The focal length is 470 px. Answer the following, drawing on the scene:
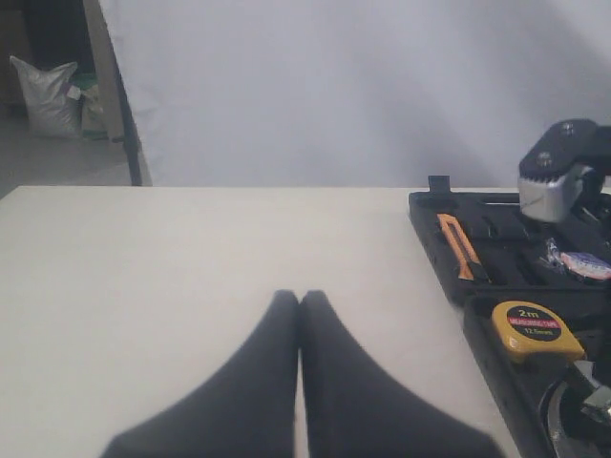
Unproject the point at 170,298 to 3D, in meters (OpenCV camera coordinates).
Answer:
(-0.133, 0.090, 0.471)

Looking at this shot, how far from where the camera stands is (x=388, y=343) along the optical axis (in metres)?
0.390

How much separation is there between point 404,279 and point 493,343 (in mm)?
117

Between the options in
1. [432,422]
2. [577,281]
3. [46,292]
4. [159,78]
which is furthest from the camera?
[159,78]

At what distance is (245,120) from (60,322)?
39.9 centimetres

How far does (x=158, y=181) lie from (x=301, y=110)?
350 millimetres

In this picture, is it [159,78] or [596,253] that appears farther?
[159,78]

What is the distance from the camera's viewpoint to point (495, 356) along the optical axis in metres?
0.325

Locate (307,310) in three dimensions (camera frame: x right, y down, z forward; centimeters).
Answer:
(0.1, 2.4, 10.8)

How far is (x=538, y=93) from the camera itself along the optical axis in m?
0.602

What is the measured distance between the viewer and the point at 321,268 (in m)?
0.468

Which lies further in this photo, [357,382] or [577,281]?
[577,281]

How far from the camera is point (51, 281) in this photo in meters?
0.515

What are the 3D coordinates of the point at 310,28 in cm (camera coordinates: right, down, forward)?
(0.9, -23.0, 60.3)

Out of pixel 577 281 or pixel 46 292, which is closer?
pixel 577 281

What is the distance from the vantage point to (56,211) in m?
0.605

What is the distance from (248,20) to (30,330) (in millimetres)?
441

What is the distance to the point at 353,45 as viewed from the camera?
1.992 feet

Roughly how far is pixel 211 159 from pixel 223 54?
216 mm

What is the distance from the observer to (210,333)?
1.422 feet

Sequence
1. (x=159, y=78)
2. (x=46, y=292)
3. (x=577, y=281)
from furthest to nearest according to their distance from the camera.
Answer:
1. (x=159, y=78)
2. (x=46, y=292)
3. (x=577, y=281)

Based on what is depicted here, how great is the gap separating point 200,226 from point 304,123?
26.5cm

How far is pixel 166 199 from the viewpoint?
601 millimetres
